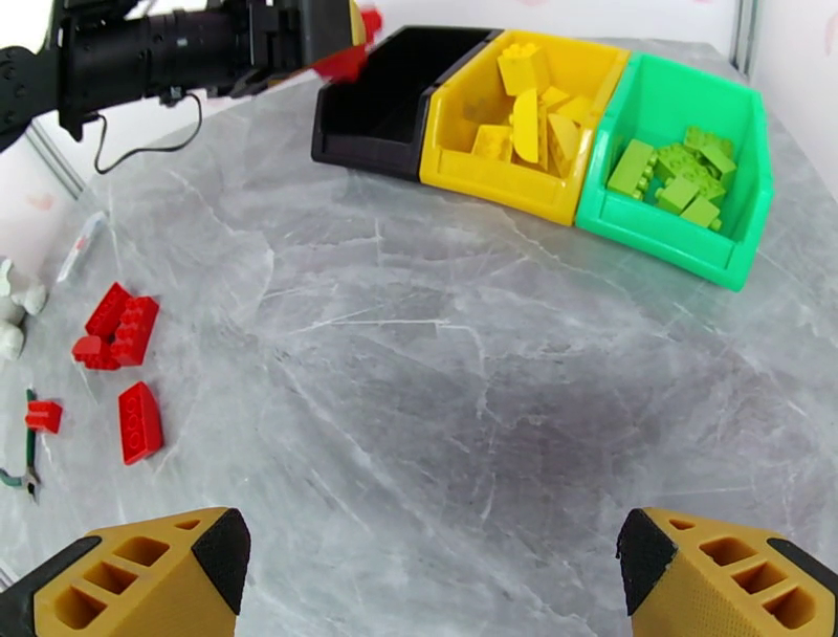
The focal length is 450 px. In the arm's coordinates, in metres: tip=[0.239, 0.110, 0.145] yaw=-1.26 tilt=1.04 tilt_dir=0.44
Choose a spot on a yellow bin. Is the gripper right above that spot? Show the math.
Yellow bin: pixel (586, 69)
Going straight down, the gripper lands at: (494, 552)
Gap right in the picture: about 0.122 m
Gap up in the picture: about 0.353 m
Picture right, in the arm's axes = (cos(yaw), sin(yaw)) = (cos(-1.26), sin(-1.26)) = (0.306, -0.952)
Picture up, in the arm's axes = (-sin(yaw), cos(yaw)) = (0.952, 0.306)
Move = gap right * picture right + gap up * picture up = 0.122 * (0.306, -0.952) + 0.353 * (0.952, 0.306) = (0.373, -0.008) m
New position = tip + move = (0.239, 0.110) + (0.373, -0.008) = (0.612, 0.102) m
Length of the move = sqrt(0.373^2 + (-0.008)^2) = 0.373 m
Lined up (within 0.02 m)? 0.373 >= 0.02, so no
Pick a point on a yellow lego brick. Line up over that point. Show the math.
Yellow lego brick: pixel (522, 63)
Going straight down, the gripper lands at: (494, 552)
Gap right in the picture: about 0.063 m
Gap up in the picture: about 0.344 m
Picture right, in the arm's axes = (cos(yaw), sin(yaw)) = (cos(-1.26), sin(-1.26)) = (0.306, -0.952)
Picture up, in the arm's axes = (-sin(yaw), cos(yaw)) = (0.952, 0.306)
Move = gap right * picture right + gap up * picture up = 0.063 * (0.306, -0.952) + 0.344 * (0.952, 0.306) = (0.347, 0.045) m
New position = tip + move = (0.239, 0.110) + (0.347, 0.045) = (0.586, 0.155) m
Length of the move = sqrt(0.347^2 + 0.045^2) = 0.350 m
Lined up before moving (within 0.02 m)? 0.350 >= 0.02, so no
